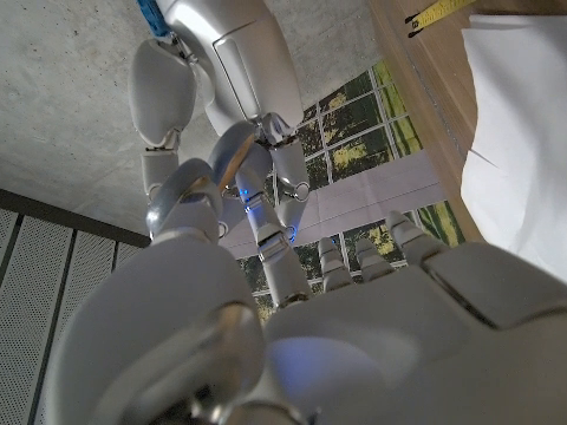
[INFO] depth reading for the spot at (x=97, y=203): 1.356 m
[INFO] the spot at (x=356, y=28) to the spot at (x=417, y=191) dist: 0.502 m
[INFO] range the spot at (x=63, y=293) to the spot at (x=2, y=67): 0.862 m
[INFO] the spot at (x=2, y=67) z distance from camera: 0.790 m
[INFO] farther of the spot at (x=356, y=28) and the spot at (x=417, y=191): the spot at (x=356, y=28)
[INFO] the spot at (x=63, y=293) distance to camera: 1.252 m
